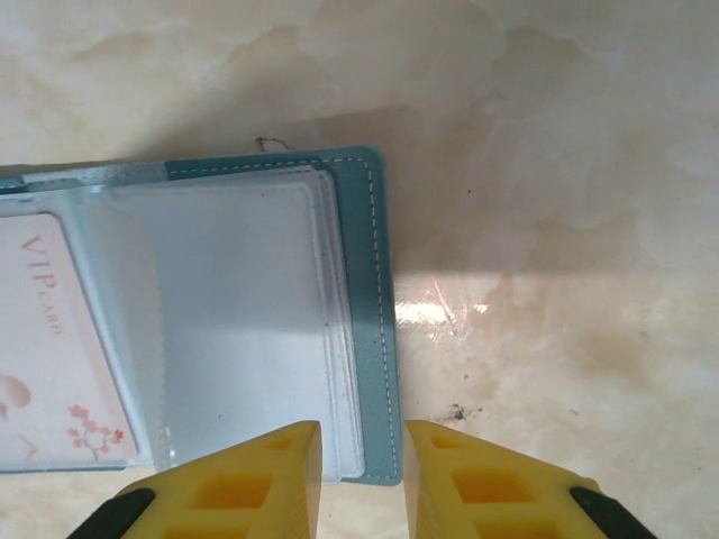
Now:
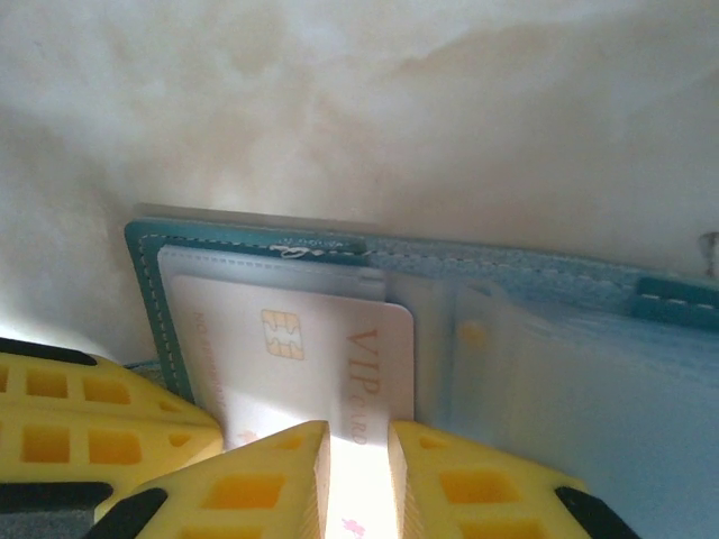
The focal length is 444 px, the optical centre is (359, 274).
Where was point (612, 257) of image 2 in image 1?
[219, 159]
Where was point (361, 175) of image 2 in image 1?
[66, 126]
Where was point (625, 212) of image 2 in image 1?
[217, 132]
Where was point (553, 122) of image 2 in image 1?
[167, 84]
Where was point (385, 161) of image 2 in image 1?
[80, 115]
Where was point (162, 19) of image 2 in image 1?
out of view
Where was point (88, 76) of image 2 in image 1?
out of view
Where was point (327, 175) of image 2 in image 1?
[44, 128]
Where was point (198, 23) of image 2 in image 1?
out of view
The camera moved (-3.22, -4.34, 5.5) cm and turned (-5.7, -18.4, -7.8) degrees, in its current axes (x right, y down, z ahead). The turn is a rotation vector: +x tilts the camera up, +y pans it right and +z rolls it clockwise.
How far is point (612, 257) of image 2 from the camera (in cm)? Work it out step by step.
Same point in image 1: (219, 159)
Lens distortion: small
With the camera's turn undone = (219, 159) rotated by (5.7, 18.4, 7.8) degrees = (383, 108)
Disparity in x = 383 − 612 = -229 px
Pixels from centre = 383 − 359 = 24 px
Depth = (focal length × move right − pixels from centre × move ahead) / disparity = (444 × (-3.22) − 24 × 5.5) / (-229) = (-1429.68 − 132) / (-229) = -1561.68 / (-229) = 6.8 cm
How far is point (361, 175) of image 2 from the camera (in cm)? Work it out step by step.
Same point in image 1: (66, 126)
Lens distortion: small
With the camera's turn undone = (66, 126) rotated by (5.7, 18.4, 7.8) degrees = (255, 72)
Disparity in x = 255 − 361 = -106 px
Pixels from centre = 255 − 359 = -104 px
Depth = (focal length × move right − pixels from centre × move ahead) / disparity = (444 × (-3.22) − (-104) × 5.5) / (-106) = (-1429.68 − (-572)) / (-106) = -857.68 / (-106) = 8.1 cm
